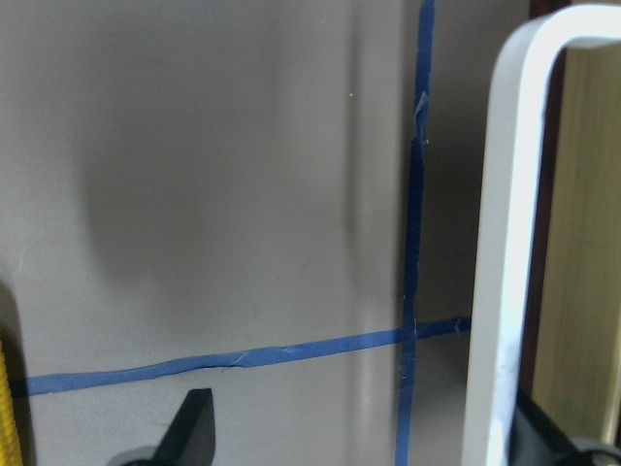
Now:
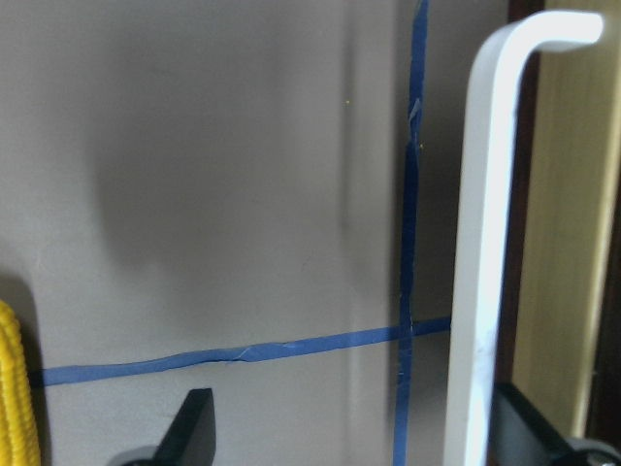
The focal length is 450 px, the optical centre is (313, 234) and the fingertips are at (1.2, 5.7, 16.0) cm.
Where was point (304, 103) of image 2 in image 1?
[305, 95]
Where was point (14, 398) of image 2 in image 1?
out of view
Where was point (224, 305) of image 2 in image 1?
[220, 308]
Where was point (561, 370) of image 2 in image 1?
[587, 385]
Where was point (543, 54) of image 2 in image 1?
[571, 51]
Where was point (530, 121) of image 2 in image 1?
[555, 122]
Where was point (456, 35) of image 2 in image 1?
[464, 26]
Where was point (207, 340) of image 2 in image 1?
[202, 345]
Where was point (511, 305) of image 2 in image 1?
[533, 313]
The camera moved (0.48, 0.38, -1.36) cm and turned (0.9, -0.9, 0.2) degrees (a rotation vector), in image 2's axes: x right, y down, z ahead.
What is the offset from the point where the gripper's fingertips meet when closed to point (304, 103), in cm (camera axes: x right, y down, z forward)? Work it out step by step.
In image 1: (305, 95)
Lens distortion: small
With the camera's turn undone = (305, 95) rotated by (-0.9, 0.9, -0.2) degrees = (312, 103)
Disparity in x = 312 - 304 = 8 px, too small to triangulate
Estimated depth ≈ 25.4 cm
Right of the camera = (x - centre x) · depth / focal length = (304 - 313) · 25.4 / 450 = -0.5 cm
Down from the camera = (y - centre y) · depth / focal length = (103 - 234) · 25.4 / 450 = -7.4 cm
Offset = (right, down, depth) - fingertips = (-0.5, -7.4, 25.4) - (1.2, 5.7, 16.0) = (-1.7, -13.1, 9.4) cm
Between the fingers? no
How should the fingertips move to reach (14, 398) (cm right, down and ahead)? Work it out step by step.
In image 1: out of view, so can't triangulate
Estimated depth ≈ 19.9 cm
Right of the camera = (x - centre x) · depth / focal length = (14 - 313) · 19.9 / 450 = -13.2 cm
Down from the camera = (y - centre y) · depth / focal length = (398 - 234) · 19.9 / 450 = 7.3 cm
Offset = (right, down, depth) - fingertips = (-13.2, 7.3, 19.9) - (1.2, 5.7, 16.0) = (-14.4, 1.6, 3.9) cm
Between the fingers? no
